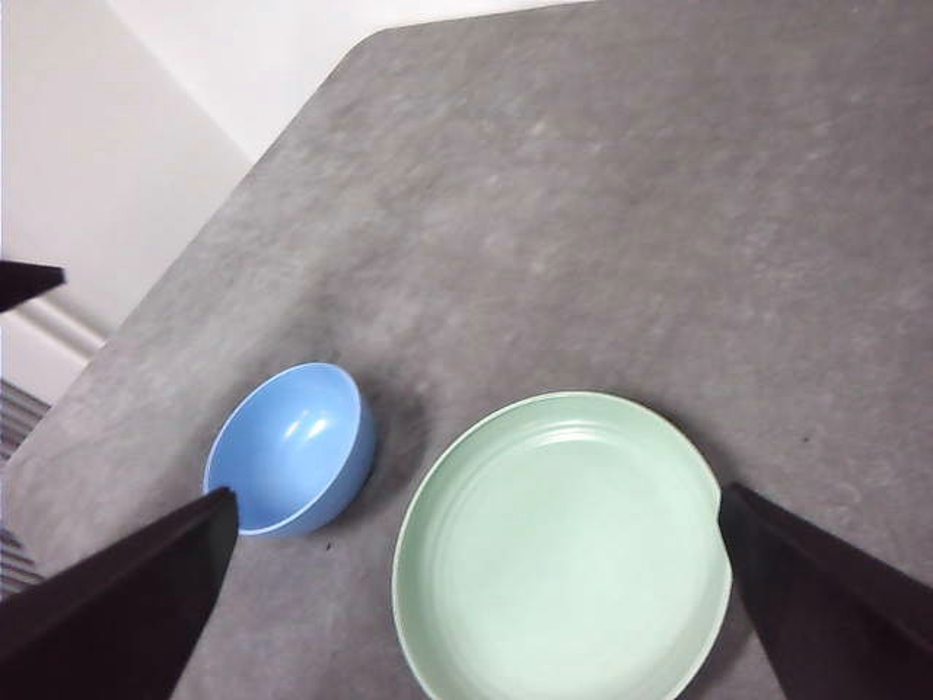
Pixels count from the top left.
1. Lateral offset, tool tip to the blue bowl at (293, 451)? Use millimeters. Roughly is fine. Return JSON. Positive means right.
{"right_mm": -146}
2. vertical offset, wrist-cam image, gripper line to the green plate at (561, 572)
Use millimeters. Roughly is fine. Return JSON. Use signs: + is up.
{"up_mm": -182}
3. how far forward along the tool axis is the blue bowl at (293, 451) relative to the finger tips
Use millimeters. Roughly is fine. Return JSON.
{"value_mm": 352}
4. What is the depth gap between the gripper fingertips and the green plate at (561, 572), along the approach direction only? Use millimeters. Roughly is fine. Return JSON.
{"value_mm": 198}
